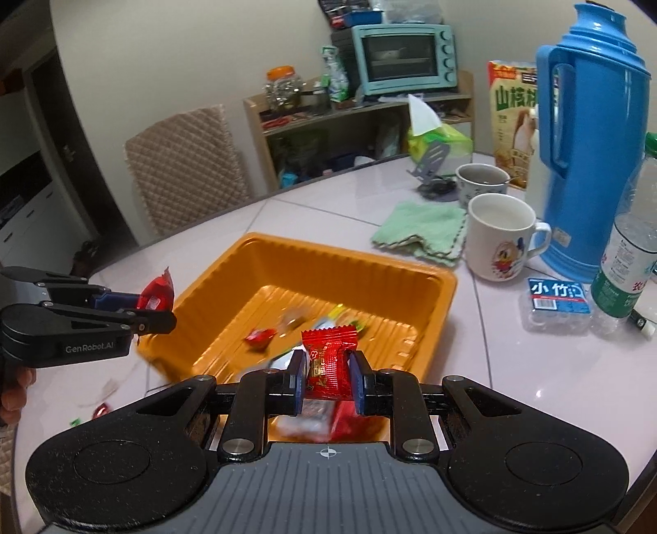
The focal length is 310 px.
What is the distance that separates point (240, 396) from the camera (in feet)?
0.257

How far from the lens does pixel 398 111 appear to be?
41.61 inches

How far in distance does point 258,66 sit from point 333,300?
1.206m

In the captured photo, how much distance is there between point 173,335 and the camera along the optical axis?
1.013ft

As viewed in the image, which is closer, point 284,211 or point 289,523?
point 289,523

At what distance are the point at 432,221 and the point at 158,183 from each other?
1.051 meters

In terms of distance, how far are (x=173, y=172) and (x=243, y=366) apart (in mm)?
1002

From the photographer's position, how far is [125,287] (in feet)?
1.600

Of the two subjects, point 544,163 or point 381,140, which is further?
point 381,140

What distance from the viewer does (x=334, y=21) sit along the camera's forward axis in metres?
0.900

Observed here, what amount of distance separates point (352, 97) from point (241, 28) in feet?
1.929

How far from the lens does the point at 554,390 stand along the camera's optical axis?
22.6 cm

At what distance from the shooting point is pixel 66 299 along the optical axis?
6.74 inches

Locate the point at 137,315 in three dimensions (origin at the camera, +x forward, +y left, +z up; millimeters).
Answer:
(179, 130, -21)

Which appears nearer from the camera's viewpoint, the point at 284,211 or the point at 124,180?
the point at 284,211

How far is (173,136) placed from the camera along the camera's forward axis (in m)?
0.947

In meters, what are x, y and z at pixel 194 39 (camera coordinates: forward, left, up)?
(0.882, 0.556, 1.020)
